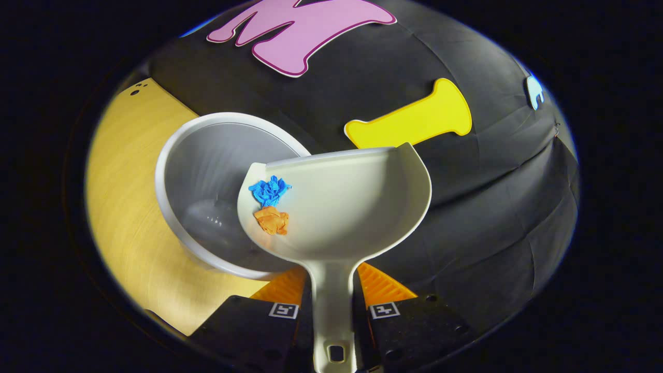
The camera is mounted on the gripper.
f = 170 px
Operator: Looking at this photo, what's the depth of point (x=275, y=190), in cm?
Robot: About 19.3 cm from the camera.
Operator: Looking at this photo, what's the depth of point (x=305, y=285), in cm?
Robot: About 9.9 cm from the camera.
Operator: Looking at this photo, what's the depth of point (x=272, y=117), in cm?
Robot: About 32.7 cm from the camera.
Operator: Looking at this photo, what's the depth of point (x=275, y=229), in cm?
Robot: About 17.0 cm from the camera.
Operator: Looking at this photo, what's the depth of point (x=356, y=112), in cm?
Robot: About 30.3 cm from the camera.
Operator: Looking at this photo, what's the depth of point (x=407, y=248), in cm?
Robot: About 48.3 cm from the camera.
